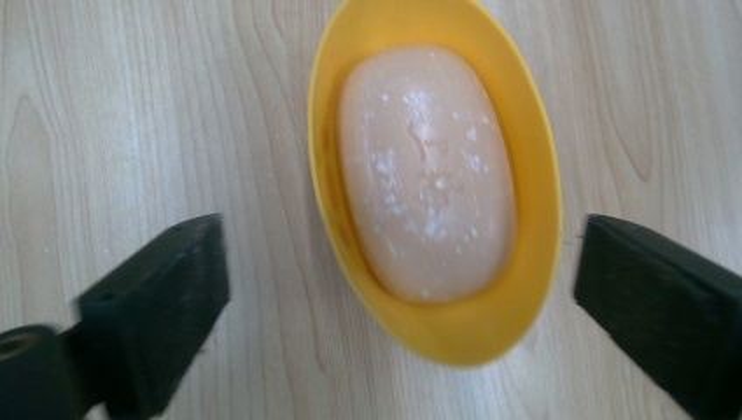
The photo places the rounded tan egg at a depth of 125 mm.
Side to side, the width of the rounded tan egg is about 56 mm.
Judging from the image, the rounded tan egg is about 91 mm long.
